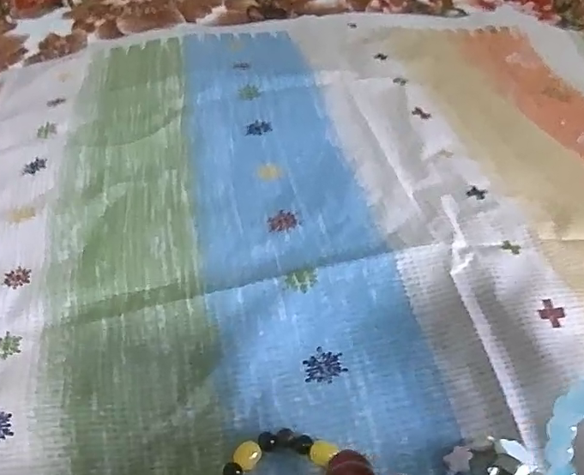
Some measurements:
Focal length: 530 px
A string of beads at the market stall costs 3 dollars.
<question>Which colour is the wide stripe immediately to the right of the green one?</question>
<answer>Blue</answer>
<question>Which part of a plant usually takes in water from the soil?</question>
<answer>The roots</answer>
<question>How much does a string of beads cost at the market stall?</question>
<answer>3 dollars</answer>
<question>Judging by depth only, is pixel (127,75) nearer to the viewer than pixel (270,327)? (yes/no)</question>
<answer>No.</answer>
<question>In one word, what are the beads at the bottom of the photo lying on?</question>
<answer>Cloth</answer>
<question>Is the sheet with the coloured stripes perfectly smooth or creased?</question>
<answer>Creased</answer>
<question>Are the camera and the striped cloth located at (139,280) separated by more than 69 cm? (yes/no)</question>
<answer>No.</answer>
